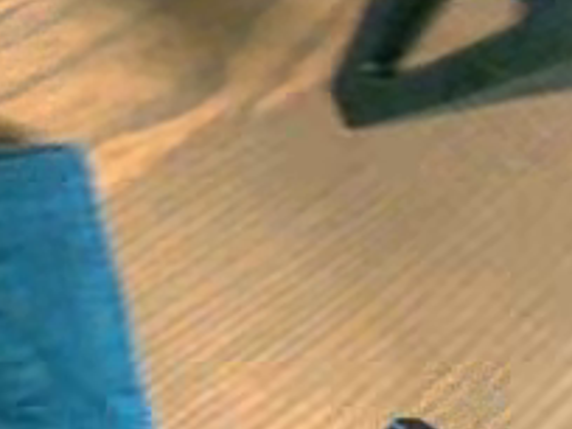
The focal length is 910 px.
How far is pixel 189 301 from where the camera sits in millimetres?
300

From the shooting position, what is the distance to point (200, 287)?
30.3 centimetres

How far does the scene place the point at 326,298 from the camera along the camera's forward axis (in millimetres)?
324

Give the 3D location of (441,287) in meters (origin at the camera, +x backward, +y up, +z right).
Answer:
(-0.347, -0.025, 0.052)

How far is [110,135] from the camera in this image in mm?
311

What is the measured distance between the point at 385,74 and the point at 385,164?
138 mm

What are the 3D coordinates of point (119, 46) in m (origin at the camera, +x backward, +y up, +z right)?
(-0.327, 0.061, -0.061)

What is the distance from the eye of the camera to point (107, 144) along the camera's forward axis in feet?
1.013

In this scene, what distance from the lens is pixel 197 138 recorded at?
0.326 m

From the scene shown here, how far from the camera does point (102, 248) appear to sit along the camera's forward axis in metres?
0.250

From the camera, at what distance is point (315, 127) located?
35.1cm

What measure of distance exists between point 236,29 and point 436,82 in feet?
0.536

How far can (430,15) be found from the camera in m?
0.225

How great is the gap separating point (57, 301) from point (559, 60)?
0.135 metres

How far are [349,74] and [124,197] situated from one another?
0.350 ft

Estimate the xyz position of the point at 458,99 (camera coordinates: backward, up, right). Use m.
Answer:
(-0.204, 0.025, 0.035)
